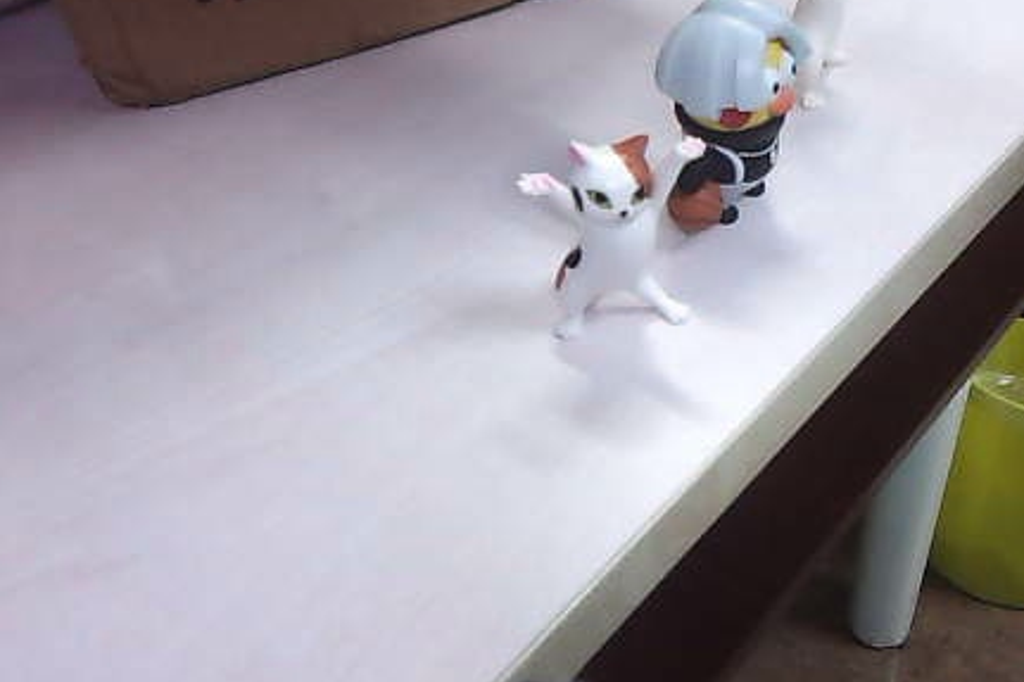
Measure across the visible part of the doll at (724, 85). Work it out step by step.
Physical span ≈ 6.4 cm
Edges: (678, 223), (753, 0)
Span in the image = √((753 − 678)² + (223 − 0)²) = 235 px
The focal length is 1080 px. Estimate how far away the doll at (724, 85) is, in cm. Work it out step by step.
Distance from the camera = focal length × physical span / span in the image = 1080 × 6.4 / 235 = 29.4 cm
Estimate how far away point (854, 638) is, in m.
1.06
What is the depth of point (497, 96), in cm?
36.5
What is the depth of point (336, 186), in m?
0.33
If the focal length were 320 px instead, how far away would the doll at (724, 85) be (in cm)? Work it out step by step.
Distance from the camera = focal length × physical span / span in the image = 320 × 6.4 / 235 = 8.7 cm
